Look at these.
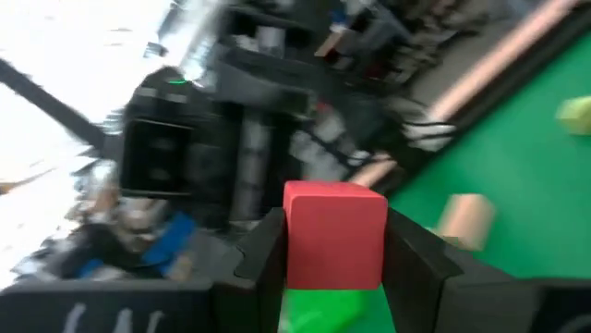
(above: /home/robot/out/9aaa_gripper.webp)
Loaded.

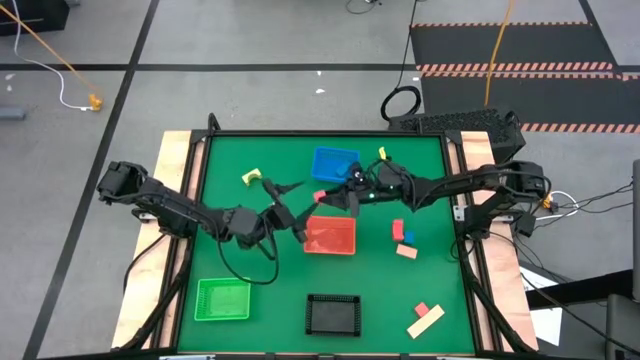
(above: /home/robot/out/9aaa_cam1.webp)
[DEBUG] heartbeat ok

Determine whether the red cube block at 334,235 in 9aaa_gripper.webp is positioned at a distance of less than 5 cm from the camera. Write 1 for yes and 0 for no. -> 0
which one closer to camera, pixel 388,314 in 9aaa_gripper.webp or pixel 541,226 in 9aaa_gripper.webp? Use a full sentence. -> When pixel 388,314 in 9aaa_gripper.webp and pixel 541,226 in 9aaa_gripper.webp are compared by distance to the camera, the closer is pixel 541,226 in 9aaa_gripper.webp.
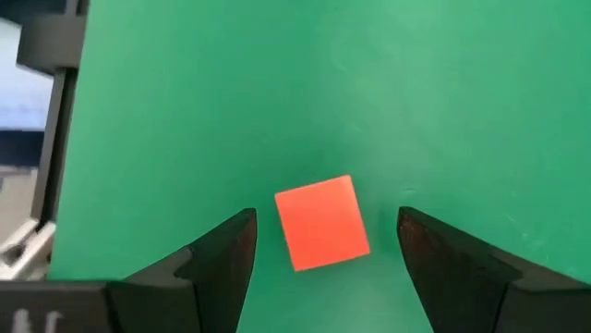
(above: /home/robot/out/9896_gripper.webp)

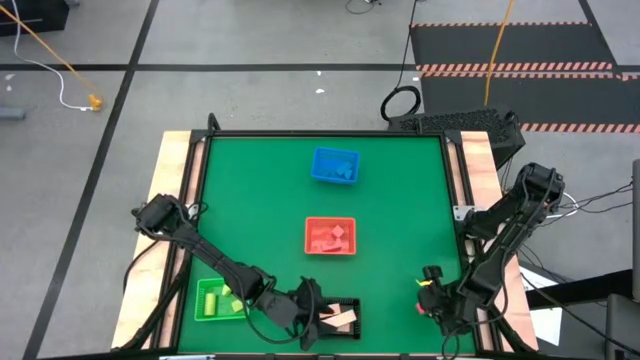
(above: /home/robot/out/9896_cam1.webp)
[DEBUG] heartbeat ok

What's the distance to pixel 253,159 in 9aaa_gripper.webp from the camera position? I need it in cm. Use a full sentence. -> In camera coordinates, pixel 253,159 in 9aaa_gripper.webp has a depth of 17.5 cm.
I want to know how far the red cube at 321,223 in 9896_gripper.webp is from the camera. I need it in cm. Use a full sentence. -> The camera is separated from the red cube at 321,223 in 9896_gripper.webp by 11.3 cm.
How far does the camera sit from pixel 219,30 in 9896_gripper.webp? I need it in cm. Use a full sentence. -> Along the camera's viewing axis, pixel 219,30 in 9896_gripper.webp is 14.0 cm out.
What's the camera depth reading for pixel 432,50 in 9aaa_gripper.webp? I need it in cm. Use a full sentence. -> The distance between the lens and pixel 432,50 in 9aaa_gripper.webp is 318.3 cm.
